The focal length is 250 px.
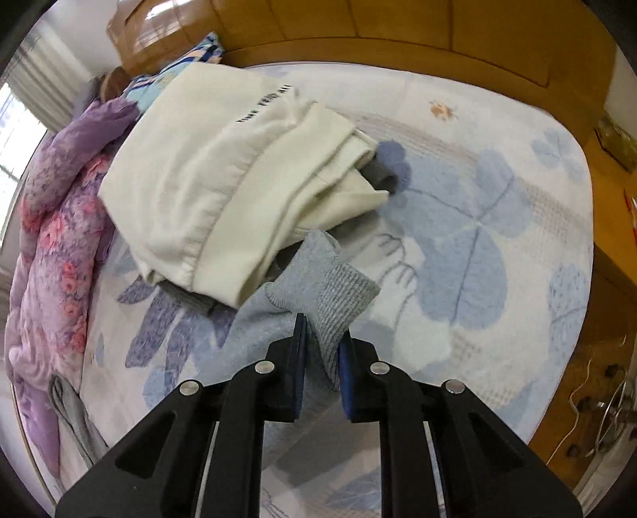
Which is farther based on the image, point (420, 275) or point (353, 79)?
point (353, 79)

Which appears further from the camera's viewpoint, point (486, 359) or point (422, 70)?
point (422, 70)

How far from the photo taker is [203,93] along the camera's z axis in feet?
0.80

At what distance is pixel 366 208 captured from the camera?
250mm

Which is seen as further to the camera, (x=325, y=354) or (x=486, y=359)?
(x=486, y=359)

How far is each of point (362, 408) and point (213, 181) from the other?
0.24 m

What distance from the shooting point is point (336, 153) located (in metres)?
0.24

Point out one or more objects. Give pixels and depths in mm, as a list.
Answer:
- folded cream garment [207,179]: 221 mm

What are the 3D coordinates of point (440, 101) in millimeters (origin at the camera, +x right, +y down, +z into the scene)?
(208, -275, 327)

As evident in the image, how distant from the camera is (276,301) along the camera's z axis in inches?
5.40

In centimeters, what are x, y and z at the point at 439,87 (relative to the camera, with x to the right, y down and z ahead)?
(22.3, -32.4, 34.2)

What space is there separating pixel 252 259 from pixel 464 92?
47.3cm

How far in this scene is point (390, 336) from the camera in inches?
9.38

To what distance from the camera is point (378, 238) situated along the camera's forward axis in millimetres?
271

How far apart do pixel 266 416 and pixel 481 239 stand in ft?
0.94

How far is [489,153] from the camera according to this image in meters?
0.27

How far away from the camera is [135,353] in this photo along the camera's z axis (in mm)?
310
